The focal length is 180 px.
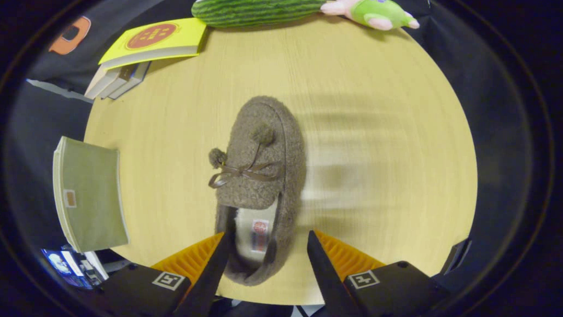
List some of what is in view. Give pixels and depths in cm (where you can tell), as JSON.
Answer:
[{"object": "yellow book", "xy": [155, 40]}, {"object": "brown fuzzy shoe", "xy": [262, 167]}, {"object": "olive-green box", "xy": [90, 194]}, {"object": "round wooden table", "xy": [382, 128], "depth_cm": 20.3}, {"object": "striped watermelon-shaped plush", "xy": [256, 4]}, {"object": "pink-and-green plush toy", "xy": [373, 11]}]

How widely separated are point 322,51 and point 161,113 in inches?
12.89

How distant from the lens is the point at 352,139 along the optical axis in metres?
0.21

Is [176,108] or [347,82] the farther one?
[176,108]

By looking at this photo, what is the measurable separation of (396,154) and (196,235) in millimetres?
317

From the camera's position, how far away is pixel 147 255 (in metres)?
0.24

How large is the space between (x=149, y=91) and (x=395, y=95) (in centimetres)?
51.0

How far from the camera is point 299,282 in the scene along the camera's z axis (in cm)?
18.2

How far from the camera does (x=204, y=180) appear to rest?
0.773ft

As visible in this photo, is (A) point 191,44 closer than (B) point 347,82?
No

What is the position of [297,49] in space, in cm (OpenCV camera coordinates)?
(3.3, -21.7, 24.6)

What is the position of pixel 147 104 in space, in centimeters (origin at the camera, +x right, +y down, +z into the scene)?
(-30.5, -14.8, 30.0)

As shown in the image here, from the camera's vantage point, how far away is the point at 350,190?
0.20 metres

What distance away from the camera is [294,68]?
24.4 cm

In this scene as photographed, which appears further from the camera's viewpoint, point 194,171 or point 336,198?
point 194,171

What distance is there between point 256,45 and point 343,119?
234 mm

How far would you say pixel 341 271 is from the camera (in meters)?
0.08

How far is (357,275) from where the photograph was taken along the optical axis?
6.7cm
